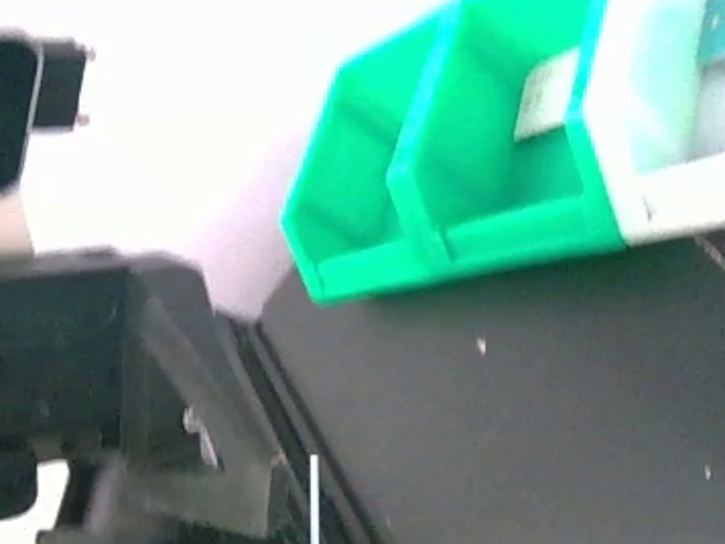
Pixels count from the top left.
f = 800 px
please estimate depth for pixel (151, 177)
Roughly 67 cm.

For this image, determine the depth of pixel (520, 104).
Roughly 53 cm.

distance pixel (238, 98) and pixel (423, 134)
Roughly 25 cm.

